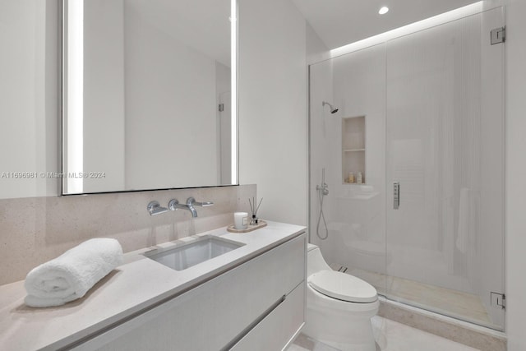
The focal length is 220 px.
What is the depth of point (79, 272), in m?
0.553
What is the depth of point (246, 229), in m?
1.317
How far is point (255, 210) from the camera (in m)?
1.617
